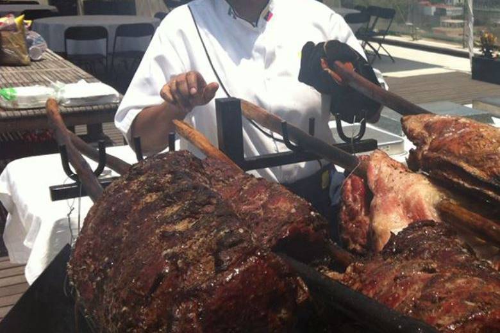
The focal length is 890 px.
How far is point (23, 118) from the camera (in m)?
3.597
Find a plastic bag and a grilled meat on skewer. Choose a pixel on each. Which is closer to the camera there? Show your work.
Plastic bag: at (86, 93), depth ≈ 368.3 cm
Grilled meat on skewer: at (392, 207), depth ≈ 156.5 cm
Comparison: 156.5 < 368.3
Closer: grilled meat on skewer
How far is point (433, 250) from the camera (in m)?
1.351
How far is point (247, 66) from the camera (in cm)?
217.7
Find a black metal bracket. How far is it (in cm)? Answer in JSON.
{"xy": [275, 159], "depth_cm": 181.1}
